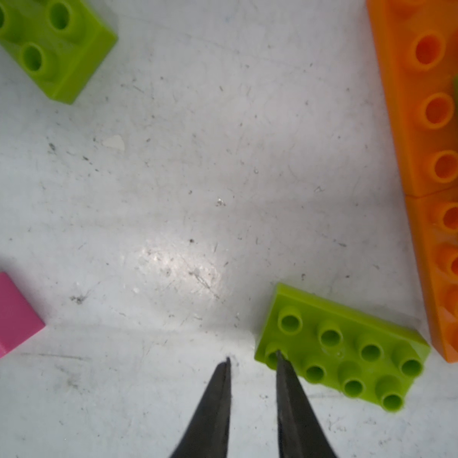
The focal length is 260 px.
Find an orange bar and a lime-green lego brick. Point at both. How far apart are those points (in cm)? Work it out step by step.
Orange bar: pixel (433, 37), depth ≈ 7.5 cm
Lime-green lego brick: pixel (352, 352), depth ≈ 10.2 cm
Offset across the image ≈ 9.9 cm
Depth offset = 10.2 − 7.5 = 2.7 cm
Straight-line distance = √(offset across the image² + depth offset²) = √(9.9² + 2.7²) = 10.3 cm
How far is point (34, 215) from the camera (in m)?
0.113
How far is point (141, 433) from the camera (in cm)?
13.5
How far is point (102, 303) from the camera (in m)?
0.120
